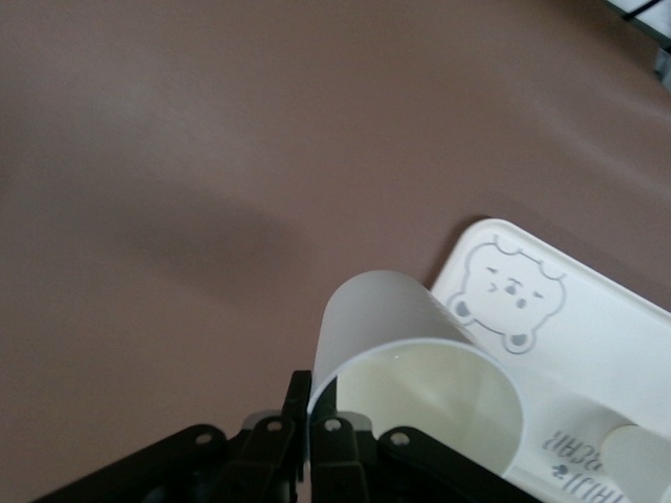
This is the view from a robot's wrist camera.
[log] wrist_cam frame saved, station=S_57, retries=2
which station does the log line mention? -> station S_57
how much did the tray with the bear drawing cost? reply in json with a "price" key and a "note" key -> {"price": null, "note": "can't tell the price from a photo"}
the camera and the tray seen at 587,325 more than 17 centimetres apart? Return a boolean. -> true
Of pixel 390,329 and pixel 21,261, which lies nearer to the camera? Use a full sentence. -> Of pixel 390,329 and pixel 21,261, the lower depth value goes to pixel 390,329.
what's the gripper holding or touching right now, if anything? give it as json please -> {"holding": "white cup", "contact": "rim"}
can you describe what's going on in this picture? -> a black gripper at the bottom of the view has a white cup by its rim, tilted so its open end faces the camera. next to it is a white tray with a cartoon bear and some lettering on it, all on a plain brownish surface.
